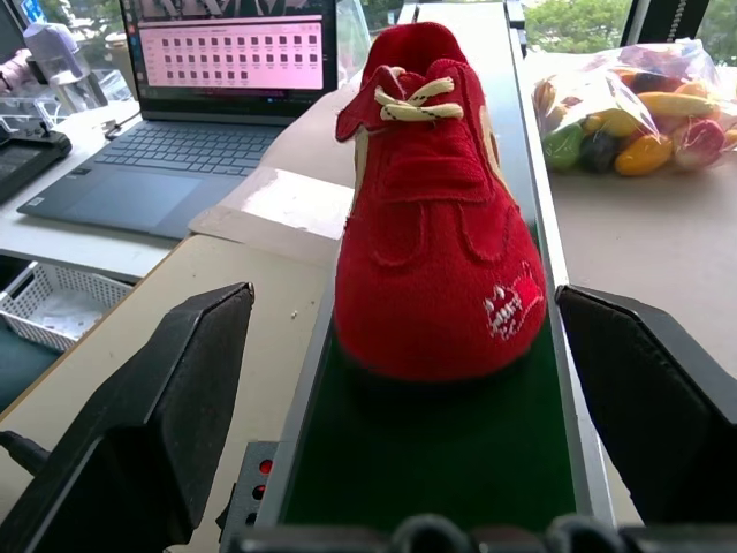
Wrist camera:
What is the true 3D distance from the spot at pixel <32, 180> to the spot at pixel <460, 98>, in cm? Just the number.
66.2
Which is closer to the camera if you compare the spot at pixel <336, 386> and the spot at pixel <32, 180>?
spot at pixel <336, 386>
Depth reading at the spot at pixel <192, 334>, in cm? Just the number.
7.3
